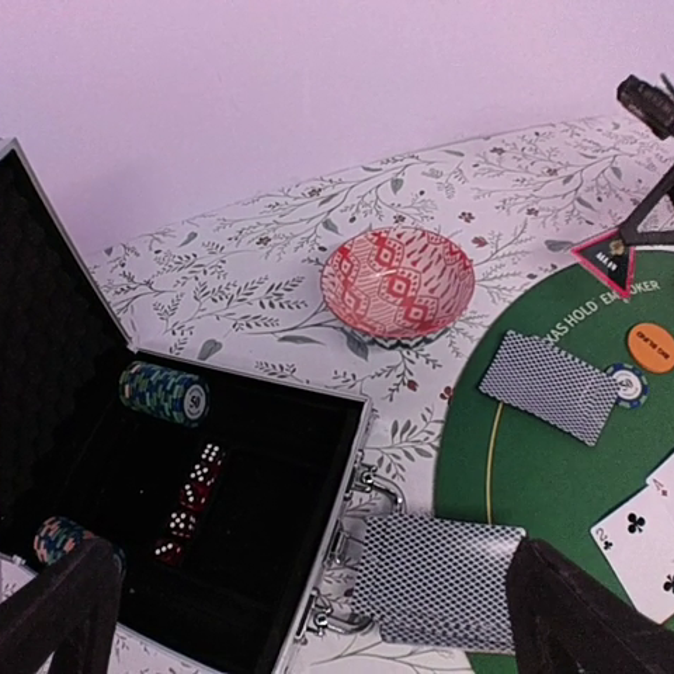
How far is the playing card at pixel (660, 572) displaced sideways from the gripper fingers?
22.7 cm right
Along the line the hand is pointing, how far ahead of the fingertips does the playing card at pixel (660, 572) lie?
7.6 cm
